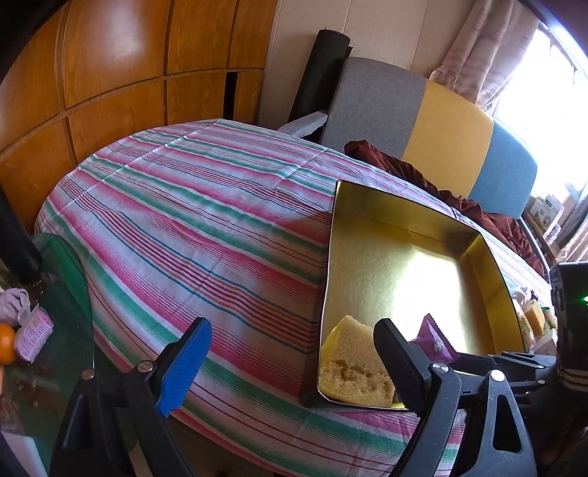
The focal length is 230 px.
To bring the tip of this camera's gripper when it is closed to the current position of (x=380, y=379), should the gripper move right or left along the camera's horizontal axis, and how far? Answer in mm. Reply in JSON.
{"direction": "right", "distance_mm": 66}

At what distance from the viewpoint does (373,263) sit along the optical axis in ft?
0.878

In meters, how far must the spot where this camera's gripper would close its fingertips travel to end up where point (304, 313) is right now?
0.082

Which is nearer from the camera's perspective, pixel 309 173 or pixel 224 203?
pixel 224 203

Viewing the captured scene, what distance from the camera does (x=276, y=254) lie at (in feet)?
0.834

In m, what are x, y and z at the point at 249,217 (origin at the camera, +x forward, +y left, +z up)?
(0.290, 0.057, 0.052)

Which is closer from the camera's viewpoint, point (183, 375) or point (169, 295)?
point (183, 375)

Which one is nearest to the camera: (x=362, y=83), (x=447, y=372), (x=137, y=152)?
(x=447, y=372)

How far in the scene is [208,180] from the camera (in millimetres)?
338

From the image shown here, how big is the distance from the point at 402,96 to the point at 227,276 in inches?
39.70

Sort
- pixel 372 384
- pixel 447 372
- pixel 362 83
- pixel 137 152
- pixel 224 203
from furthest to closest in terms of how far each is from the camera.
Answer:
pixel 362 83, pixel 137 152, pixel 224 203, pixel 372 384, pixel 447 372

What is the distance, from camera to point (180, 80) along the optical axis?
0.564 meters

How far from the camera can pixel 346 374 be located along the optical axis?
5.48 inches

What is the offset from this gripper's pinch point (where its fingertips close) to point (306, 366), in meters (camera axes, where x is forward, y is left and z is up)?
(0.043, -0.012, -0.058)

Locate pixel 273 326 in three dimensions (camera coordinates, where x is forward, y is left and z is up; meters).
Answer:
(0.195, 0.017, -0.063)

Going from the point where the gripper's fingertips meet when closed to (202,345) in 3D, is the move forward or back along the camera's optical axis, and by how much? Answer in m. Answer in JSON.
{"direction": "back", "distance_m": 0.040}

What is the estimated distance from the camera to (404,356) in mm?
75

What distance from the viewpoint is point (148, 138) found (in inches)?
17.67

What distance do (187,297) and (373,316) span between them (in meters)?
0.188

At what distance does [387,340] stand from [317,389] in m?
0.055

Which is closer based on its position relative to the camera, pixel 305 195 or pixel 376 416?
pixel 376 416

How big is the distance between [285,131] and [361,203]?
17.29 inches

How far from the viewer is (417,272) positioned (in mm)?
270

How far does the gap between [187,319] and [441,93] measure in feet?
3.788

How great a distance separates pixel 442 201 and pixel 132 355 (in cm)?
65.8

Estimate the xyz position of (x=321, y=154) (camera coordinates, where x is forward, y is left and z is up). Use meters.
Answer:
(0.469, -0.065, 0.231)

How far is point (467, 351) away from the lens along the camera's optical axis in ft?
0.646
